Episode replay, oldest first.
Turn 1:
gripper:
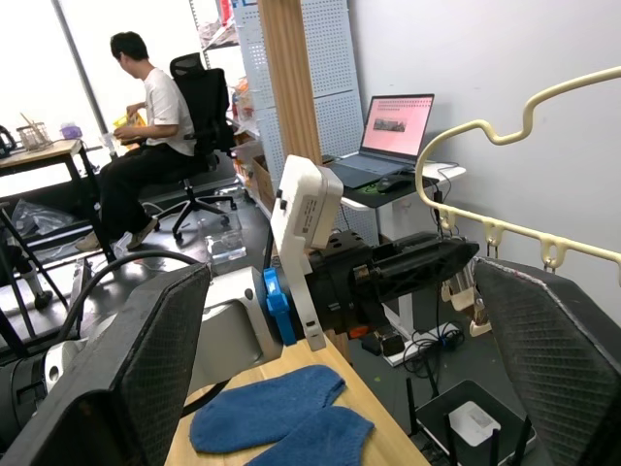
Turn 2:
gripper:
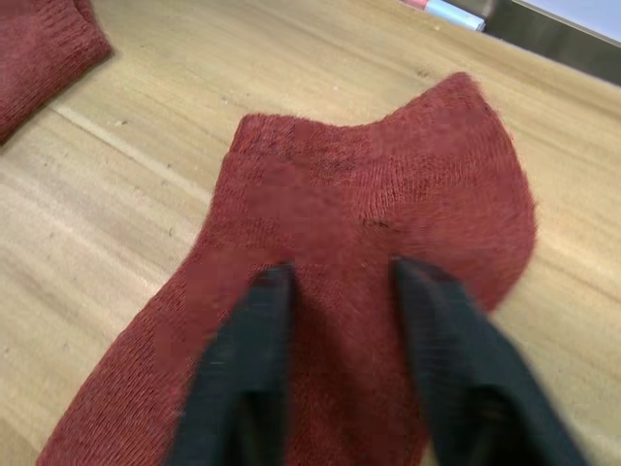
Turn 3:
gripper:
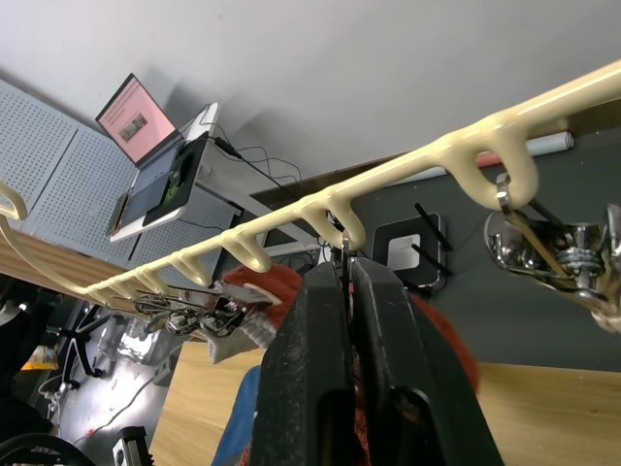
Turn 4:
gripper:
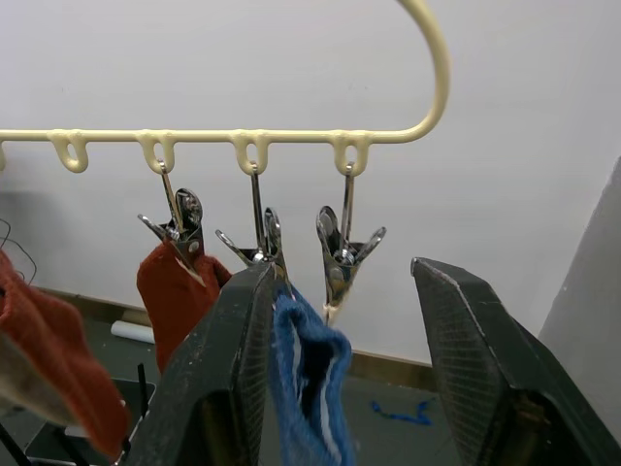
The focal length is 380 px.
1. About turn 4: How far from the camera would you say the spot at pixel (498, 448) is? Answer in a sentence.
I'd say 65 millimetres.
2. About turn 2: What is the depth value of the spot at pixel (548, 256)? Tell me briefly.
Depth: 103 millimetres.
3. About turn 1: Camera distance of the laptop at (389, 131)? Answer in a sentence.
The camera is 1394 millimetres from the laptop at (389, 131).
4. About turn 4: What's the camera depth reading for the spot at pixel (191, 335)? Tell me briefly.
About 71 millimetres.
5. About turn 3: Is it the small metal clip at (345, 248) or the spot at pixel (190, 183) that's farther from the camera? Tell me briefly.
the spot at pixel (190, 183)
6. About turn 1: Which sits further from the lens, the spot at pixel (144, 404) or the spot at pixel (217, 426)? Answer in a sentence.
The farther one is the spot at pixel (217, 426).
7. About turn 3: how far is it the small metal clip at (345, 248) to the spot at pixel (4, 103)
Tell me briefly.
roughly 1709 millimetres
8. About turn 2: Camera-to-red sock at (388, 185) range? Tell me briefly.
Looks like 110 millimetres.
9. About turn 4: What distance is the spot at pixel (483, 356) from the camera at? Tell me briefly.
Depth: 67 millimetres.
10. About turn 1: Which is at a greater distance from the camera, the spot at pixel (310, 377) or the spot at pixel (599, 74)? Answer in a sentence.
I think the spot at pixel (310, 377).
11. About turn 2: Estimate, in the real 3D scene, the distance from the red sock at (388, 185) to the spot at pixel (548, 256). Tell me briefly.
About 48 millimetres, straight-line.
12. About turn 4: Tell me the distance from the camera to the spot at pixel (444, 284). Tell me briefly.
Maybe 85 millimetres.
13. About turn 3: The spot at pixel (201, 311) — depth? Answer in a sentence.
The camera is 141 millimetres from the spot at pixel (201, 311).
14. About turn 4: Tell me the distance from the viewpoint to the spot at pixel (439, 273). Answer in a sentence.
The depth is 90 millimetres.
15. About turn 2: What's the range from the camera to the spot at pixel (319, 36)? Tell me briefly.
131 millimetres.
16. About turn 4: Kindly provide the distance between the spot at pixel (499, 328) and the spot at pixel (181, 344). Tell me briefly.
Around 58 millimetres, point to point.
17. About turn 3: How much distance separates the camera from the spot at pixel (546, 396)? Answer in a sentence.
It's about 255 millimetres away.
